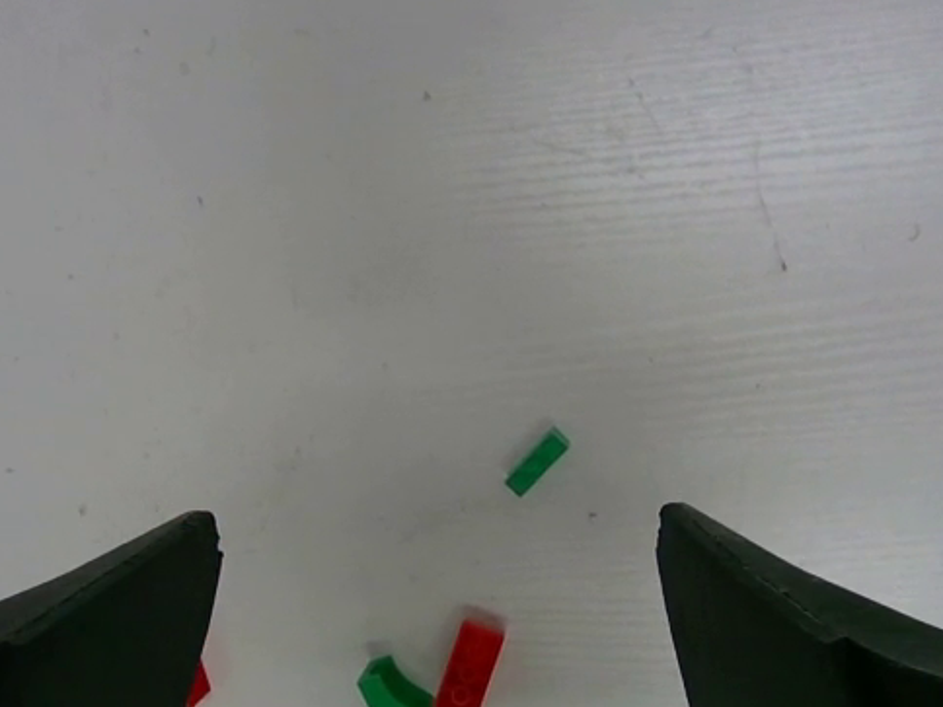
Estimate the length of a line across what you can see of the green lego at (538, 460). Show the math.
Real span ≈ 2.6 cm
Opposite edges: (511, 490), (563, 434)
Span in pixels = √((563 - 511)² + (490 - 434)²) = 76 px
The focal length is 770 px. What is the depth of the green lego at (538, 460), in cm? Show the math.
Depth = focal length · real span / span in pixels = 770 · 2.6 / 76 = 26.3 cm
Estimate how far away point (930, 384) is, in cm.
23.1
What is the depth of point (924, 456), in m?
0.235
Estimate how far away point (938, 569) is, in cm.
24.1
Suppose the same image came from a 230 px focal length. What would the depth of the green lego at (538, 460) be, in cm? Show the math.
Depth = focal length · real span / span in pixels = 230 · 2.6 / 76 = 7.9 cm
